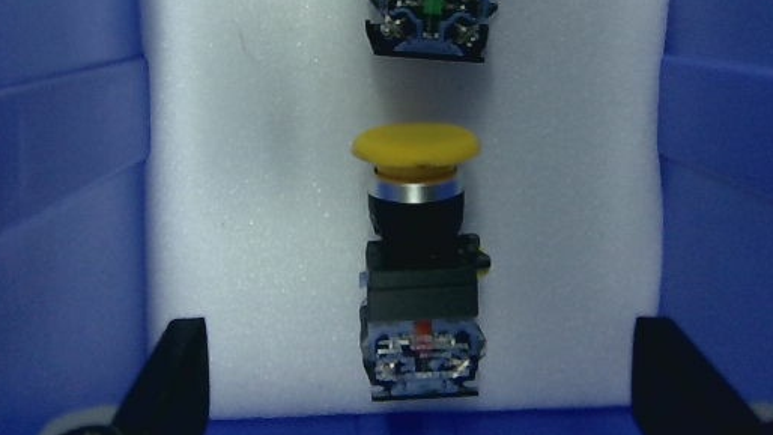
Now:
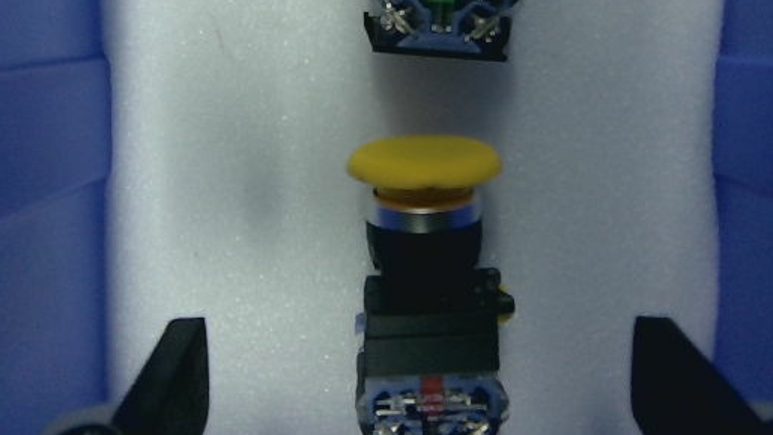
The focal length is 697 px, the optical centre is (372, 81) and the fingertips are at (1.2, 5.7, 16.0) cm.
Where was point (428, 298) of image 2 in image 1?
[420, 257]
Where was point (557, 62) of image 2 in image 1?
[527, 60]
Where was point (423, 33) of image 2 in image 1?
[415, 39]
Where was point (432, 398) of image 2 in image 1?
[423, 338]
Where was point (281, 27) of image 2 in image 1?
[295, 32]
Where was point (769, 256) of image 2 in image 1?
[701, 223]
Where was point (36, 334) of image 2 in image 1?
[87, 296]
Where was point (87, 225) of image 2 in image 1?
[131, 200]
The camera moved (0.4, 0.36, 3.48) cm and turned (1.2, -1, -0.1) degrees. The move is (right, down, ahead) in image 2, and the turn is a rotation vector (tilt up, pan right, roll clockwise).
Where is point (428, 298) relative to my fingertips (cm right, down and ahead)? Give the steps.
Match in image 1: (420, 257)
Lens distortion: small
Without the rotation = (420, 257) rotated by (-1.2, 1, 0.1) degrees = (432, 273)
Disparity in y = 273 - 298 = -25 px
Pixels from centre = 273 - 81 = 192 px
Depth = (focal length × move down - pixels from centre × move ahead) / disparity = (697 × 0.36 - 192 × 3.48) / (-25) = (250.92 - 668.16) / (-25) = -417.24 / (-25) = 16.7 cm
Right of the camera = (x - centre x) × depth / focal length = (428 - 372) × 16.7 / 697 = 1.3 cm
Down from the camera = (y - centre y) × depth / focal length = (298 - 81) × 16.7 / 697 = 5.2 cm
Offset = (right, down, depth) - fingertips = (1.3, 5.2, 16.7) - (1.2, 5.7, 16.0) = (0.1, -0.5, 0.7) cm
Is that point where the fingertips would close? maybe
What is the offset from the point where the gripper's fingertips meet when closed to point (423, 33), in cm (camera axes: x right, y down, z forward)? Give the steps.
Match in image 1: (415, 39)
Lens distortion: small
Without the rotation = (415, 39) rotated by (-1.2, 1, 0.1) degrees = (427, 54)
Disparity in y = 54 - 33 = 21 px
Pixels from centre = 54 - 81 = -27 px
Depth = (focal length × move down - pixels from centre × move ahead) / disparity = (697 × 0.36 - (-27) × 3.48) / 21 = (250.92 - (-93.96)) / 21 = 344.88 / 21 = 16.4 cm
Right of the camera = (x - centre x) × depth / focal length = (423 - 372) × 16.4 / 697 = 1.2 cm
Down from the camera = (y - centre y) × depth / focal length = (33 - 81) × 16.4 / 697 = -1.1 cm
Offset = (right, down, depth) - fingertips = (1.2, -1.1, 16.4) - (1.2, 5.7, 16.0) = (0.0, -6.8, 0.4) cm
Is that point where the fingertips would close? no
